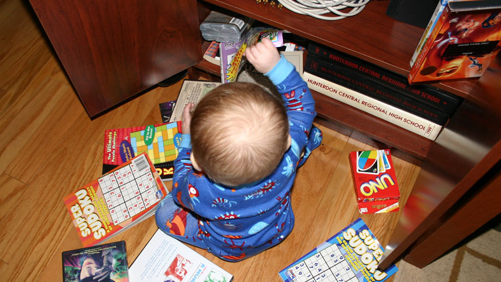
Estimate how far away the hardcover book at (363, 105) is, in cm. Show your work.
Edge pixels: (303, 76), (439, 133)
True span ≈ 42.1 cm
Span in pixels = √((439 - 303)² + (133 - 76)²) = 147 px
Focal length ≈ 370 px
Depth = focal length · true span / span in pixels = 370 · 42.1 / 147 = 106.0 cm
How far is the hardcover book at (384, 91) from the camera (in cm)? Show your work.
Edge pixels: (305, 62), (447, 119)
True span ≈ 42.0 cm
Span in pixels = √((447 - 305)² + (119 - 62)²) = 153 px
Depth = focal length · true span / span in pixels = 370 · 42.0 / 153 = 101.6 cm
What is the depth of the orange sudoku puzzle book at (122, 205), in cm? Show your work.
Edge pixels: (73, 224), (159, 175)
True span ≈ 28.3 cm
Span in pixels = √((159 - 73)² + (224 - 175)²) = 99 px
Depth = focal length · true span / span in pixels = 370 · 28.3 / 99 = 105.8 cm
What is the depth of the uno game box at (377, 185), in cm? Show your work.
Edge pixels: (369, 150), (381, 213)
True span ≈ 18.7 cm
Span in pixels = √((381 - 369)² + (213 - 150)²) = 64 px
Depth = focal length · true span / span in pixels = 370 · 18.7 / 64 = 108.1 cm
